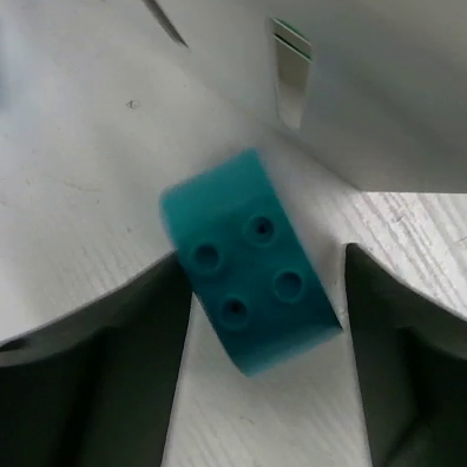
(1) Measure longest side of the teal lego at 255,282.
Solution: Somewhere around 2.2 in.
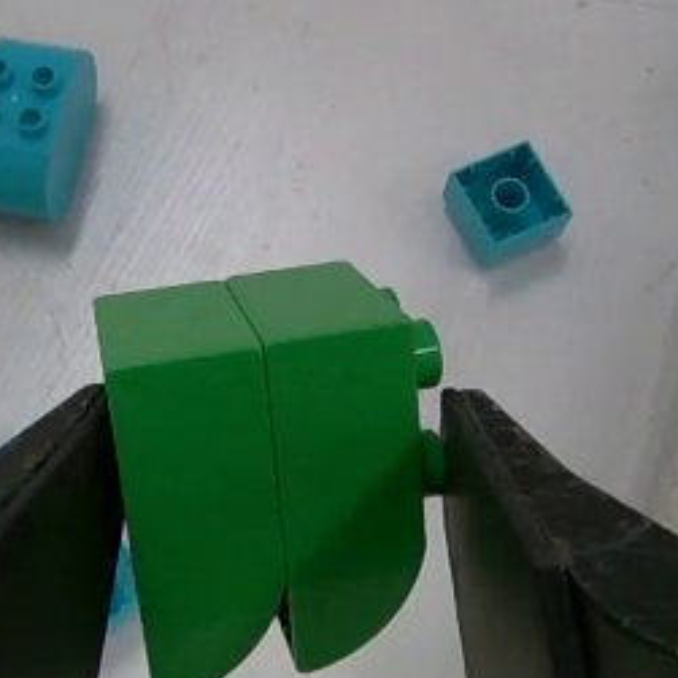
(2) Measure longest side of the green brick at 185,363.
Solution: Somewhere around 2.0 in.
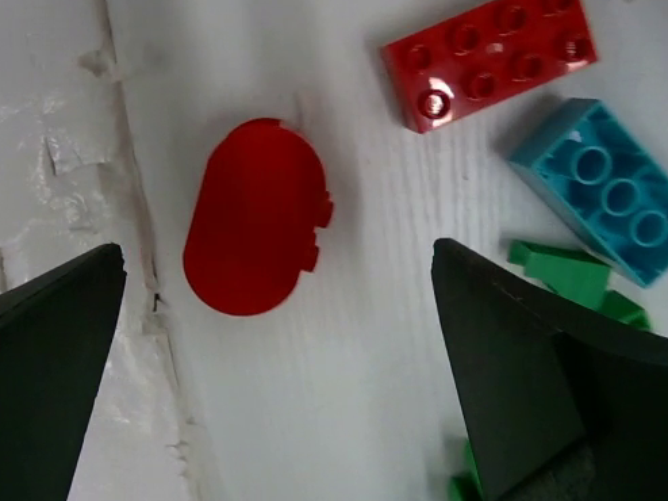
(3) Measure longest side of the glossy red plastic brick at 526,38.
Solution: Somewhere around 2.5 in.
